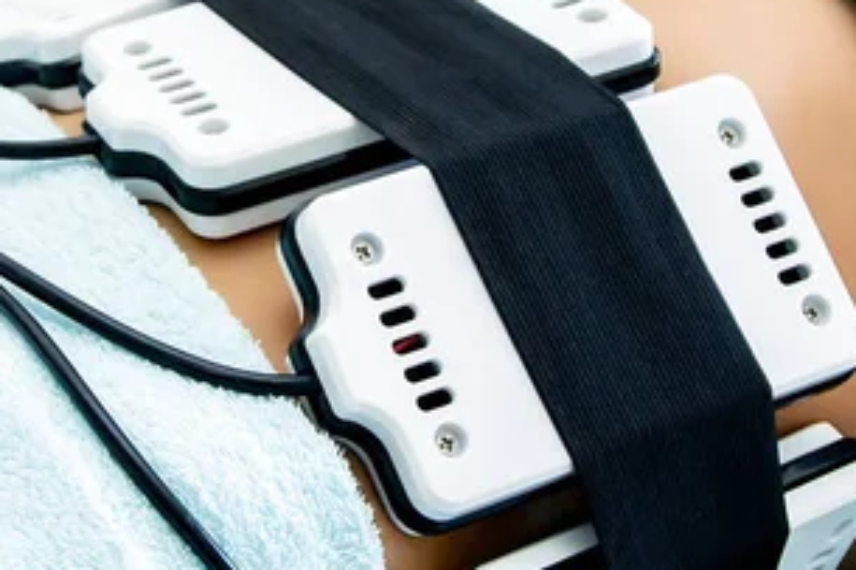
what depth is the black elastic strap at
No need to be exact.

86cm

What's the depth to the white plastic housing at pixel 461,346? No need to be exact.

85cm

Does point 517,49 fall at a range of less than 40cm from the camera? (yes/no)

no

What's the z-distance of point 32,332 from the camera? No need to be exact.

86cm

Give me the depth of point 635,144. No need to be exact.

88cm

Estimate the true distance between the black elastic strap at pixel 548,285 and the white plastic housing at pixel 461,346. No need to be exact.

4cm

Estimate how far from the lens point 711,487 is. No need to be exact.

87cm

